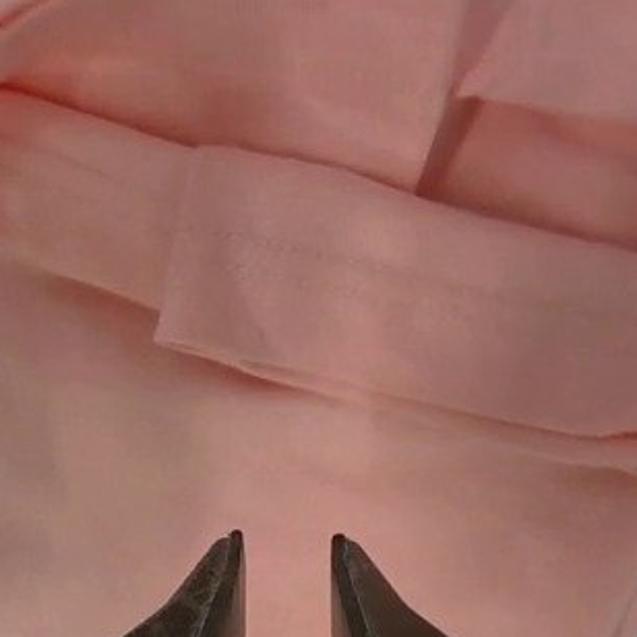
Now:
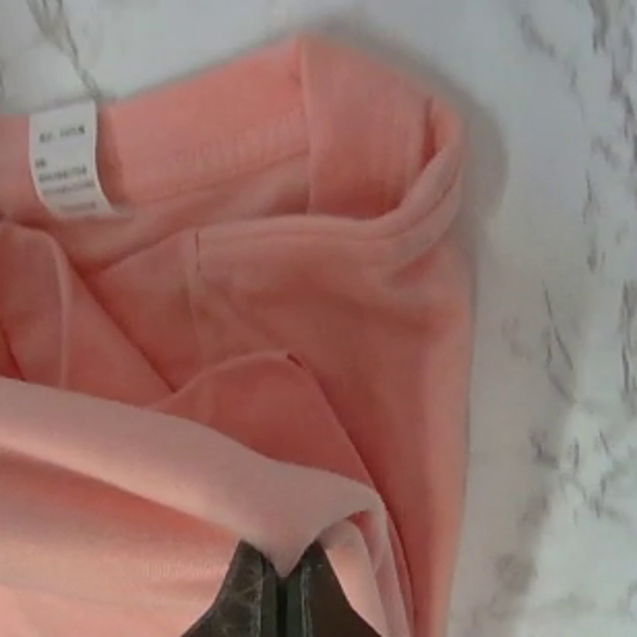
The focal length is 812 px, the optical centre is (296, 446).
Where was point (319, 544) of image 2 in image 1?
moved
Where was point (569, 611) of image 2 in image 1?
out of view
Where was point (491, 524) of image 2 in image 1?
out of view
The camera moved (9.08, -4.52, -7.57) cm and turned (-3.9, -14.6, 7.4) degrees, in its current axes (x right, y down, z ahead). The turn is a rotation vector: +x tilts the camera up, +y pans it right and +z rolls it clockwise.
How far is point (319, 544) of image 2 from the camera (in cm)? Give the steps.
In image 1: it moved, so can't triangulate
Estimated depth ≈ 13.8 cm
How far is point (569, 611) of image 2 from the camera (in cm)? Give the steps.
In image 1: out of view, so can't triangulate
Estimated depth ≈ 23.3 cm
